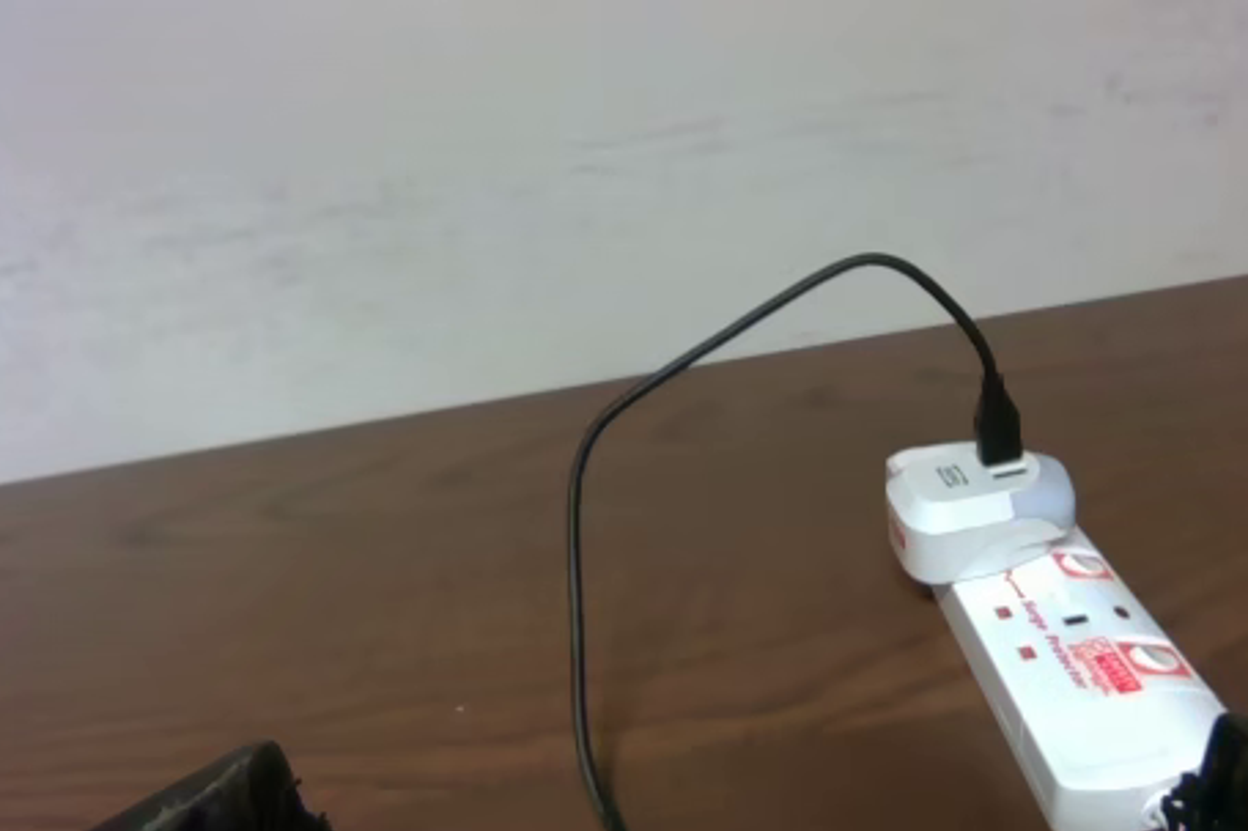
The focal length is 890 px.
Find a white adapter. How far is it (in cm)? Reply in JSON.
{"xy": [975, 516], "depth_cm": 33.0}
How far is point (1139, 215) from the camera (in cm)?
59.7
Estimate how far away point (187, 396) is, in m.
0.601
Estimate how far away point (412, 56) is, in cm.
50.7
